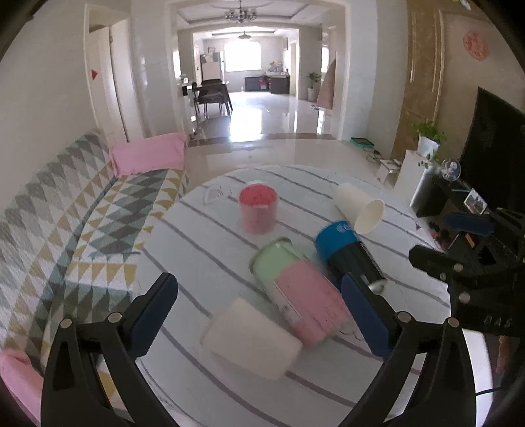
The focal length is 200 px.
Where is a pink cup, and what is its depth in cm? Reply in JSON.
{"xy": [258, 208], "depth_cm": 28.6}
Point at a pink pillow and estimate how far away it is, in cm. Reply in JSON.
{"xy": [147, 158], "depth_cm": 118.8}
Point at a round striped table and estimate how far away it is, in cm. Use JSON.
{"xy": [202, 256], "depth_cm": 29.8}
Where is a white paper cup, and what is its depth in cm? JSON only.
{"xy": [358, 207], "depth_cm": 29.6}
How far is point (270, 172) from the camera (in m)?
0.475
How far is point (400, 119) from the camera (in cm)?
159.6
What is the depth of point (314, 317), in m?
0.171
